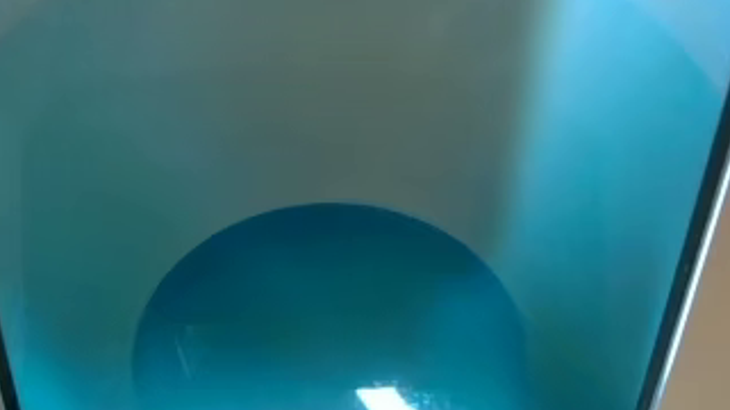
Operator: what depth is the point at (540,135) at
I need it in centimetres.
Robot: 6.7 centimetres
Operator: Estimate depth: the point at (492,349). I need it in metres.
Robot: 0.074 metres
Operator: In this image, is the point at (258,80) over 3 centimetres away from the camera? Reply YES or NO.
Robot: YES
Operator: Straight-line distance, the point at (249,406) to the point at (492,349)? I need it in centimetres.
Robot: 2.6 centimetres
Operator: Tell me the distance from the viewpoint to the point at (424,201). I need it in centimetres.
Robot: 6.9 centimetres
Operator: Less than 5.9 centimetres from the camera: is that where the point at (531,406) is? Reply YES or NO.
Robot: NO
